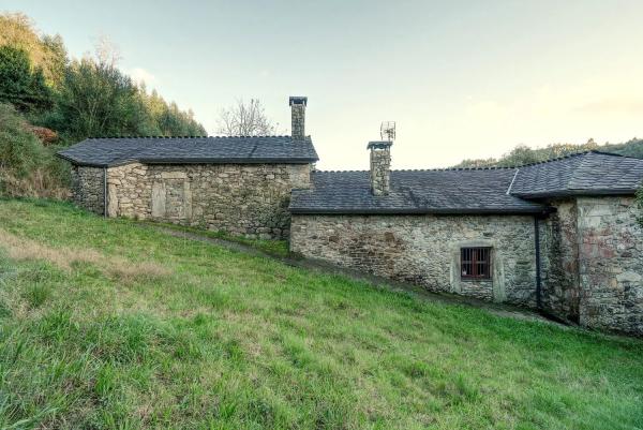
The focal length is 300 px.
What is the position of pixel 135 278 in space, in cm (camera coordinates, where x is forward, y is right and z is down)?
(565, -347, 118)

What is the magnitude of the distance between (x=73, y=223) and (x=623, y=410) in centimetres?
1357

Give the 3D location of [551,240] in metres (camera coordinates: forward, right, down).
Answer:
(10.03, 7.62, 0.85)

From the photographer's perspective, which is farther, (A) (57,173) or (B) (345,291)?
(A) (57,173)

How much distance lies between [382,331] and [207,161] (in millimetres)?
9899

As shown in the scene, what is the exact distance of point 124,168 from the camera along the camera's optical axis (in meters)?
12.5

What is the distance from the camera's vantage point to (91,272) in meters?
5.52

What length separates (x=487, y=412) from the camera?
360 centimetres

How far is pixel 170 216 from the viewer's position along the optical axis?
41.3ft

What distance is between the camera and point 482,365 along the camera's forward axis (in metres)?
5.06

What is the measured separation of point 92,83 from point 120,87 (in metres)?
1.78

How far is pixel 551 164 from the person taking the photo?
11.8 m

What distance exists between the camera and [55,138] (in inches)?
795

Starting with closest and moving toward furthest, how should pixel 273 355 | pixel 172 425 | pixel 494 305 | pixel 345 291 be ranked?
pixel 172 425 < pixel 273 355 < pixel 345 291 < pixel 494 305

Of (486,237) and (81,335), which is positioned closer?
(81,335)

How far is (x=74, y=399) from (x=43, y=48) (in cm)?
3972

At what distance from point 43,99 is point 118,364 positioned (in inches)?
1218

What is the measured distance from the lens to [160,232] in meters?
10.9

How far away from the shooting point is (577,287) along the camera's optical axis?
29.3ft

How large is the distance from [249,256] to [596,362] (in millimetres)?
8807

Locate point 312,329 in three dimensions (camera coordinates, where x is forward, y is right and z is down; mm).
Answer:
(5023, -151, 1903)

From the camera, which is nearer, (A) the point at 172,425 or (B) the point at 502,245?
(A) the point at 172,425

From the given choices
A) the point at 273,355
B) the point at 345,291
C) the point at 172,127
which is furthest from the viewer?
the point at 172,127
